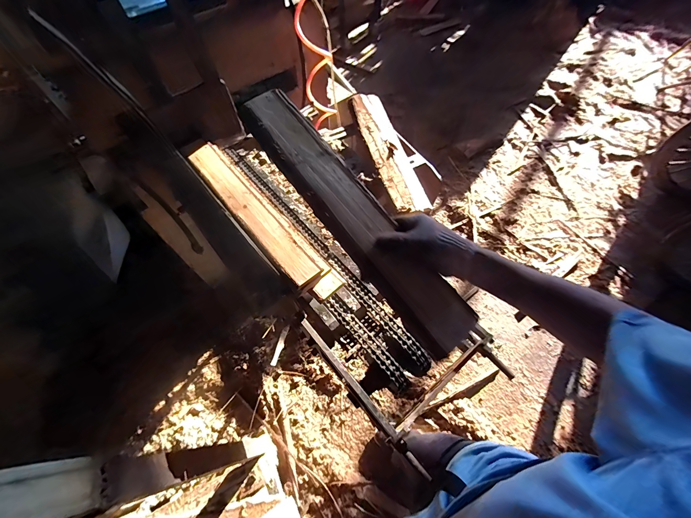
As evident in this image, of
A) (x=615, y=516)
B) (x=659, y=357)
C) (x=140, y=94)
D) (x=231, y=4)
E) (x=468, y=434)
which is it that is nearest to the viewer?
(x=615, y=516)

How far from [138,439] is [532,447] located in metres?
1.58

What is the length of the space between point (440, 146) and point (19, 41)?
6.185ft

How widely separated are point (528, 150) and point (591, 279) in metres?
0.99

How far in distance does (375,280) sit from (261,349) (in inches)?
41.73

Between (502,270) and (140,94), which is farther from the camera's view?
(140,94)

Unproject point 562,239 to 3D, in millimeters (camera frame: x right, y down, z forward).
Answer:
(1249, -110, 1696)

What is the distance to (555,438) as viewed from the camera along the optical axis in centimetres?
118.6

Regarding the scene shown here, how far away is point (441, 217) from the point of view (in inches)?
70.03

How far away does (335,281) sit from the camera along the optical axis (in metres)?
0.59

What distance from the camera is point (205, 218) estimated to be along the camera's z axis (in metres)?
0.69

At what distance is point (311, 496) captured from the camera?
3.585 ft

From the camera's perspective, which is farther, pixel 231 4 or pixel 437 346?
pixel 231 4

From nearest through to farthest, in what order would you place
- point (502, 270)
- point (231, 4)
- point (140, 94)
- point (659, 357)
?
point (659, 357)
point (502, 270)
point (140, 94)
point (231, 4)

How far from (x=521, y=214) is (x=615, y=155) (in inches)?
36.89

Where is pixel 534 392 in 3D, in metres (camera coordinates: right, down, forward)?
(0.827, 0.584, 1.292)

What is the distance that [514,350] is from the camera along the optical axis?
1386 millimetres

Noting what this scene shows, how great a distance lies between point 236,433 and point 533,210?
6.504 feet

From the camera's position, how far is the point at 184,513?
0.91 m

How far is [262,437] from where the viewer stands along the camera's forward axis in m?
1.08

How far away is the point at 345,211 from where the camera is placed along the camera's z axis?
45.5 cm

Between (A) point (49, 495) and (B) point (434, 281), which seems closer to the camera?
(A) point (49, 495)

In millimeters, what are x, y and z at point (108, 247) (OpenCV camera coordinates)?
(-1109, -53, 1377)
